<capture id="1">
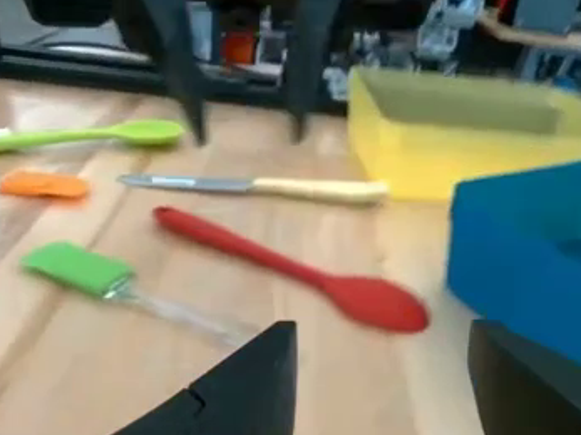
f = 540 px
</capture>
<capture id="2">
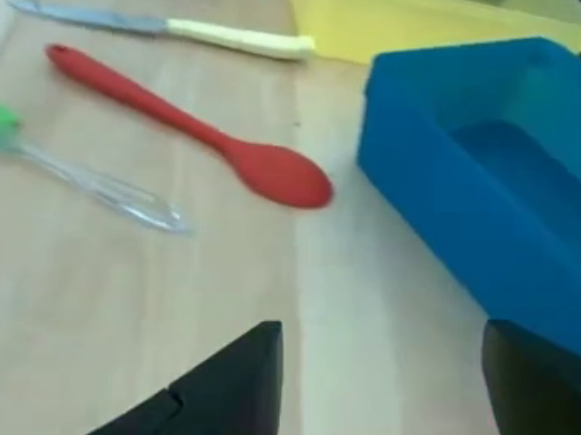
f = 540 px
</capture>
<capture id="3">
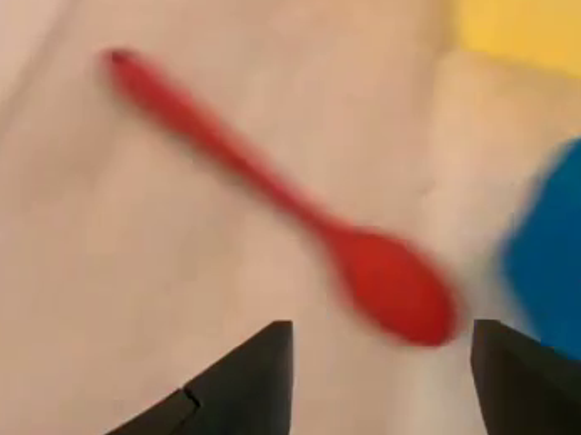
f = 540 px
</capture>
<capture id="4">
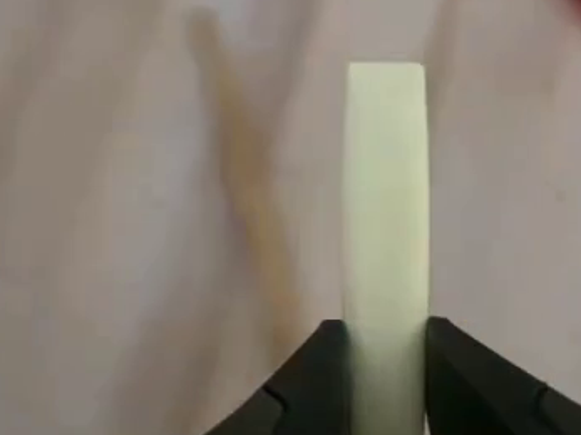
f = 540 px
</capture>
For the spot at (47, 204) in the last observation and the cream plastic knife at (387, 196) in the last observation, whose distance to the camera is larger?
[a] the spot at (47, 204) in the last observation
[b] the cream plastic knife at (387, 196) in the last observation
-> a
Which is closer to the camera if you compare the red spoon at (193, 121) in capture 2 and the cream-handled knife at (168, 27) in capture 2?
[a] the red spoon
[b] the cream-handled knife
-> a
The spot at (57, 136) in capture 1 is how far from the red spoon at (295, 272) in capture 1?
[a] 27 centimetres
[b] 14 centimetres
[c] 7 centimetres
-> a
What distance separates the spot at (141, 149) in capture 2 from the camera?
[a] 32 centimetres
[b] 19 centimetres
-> a
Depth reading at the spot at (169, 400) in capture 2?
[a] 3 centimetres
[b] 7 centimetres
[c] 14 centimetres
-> b
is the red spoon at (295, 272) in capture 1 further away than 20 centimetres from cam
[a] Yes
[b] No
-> a
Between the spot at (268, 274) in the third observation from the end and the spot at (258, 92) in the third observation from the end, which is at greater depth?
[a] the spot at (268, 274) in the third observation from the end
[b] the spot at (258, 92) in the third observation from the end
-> b
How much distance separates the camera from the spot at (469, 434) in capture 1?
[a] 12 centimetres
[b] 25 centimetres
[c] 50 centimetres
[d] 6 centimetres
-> b
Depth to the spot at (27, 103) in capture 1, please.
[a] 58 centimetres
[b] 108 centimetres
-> a
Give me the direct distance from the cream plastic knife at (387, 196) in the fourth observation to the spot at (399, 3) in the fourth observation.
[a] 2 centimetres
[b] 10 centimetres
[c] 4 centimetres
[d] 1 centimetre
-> b
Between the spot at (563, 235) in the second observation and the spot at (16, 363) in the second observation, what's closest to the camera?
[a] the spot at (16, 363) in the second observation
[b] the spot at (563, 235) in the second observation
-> a
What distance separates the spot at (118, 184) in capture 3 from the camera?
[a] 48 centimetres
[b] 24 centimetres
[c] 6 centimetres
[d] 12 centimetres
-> b
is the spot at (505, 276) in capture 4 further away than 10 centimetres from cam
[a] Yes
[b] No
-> a
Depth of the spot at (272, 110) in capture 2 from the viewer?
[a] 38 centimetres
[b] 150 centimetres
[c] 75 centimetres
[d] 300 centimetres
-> a
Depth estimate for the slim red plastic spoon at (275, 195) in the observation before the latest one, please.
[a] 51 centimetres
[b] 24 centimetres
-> b
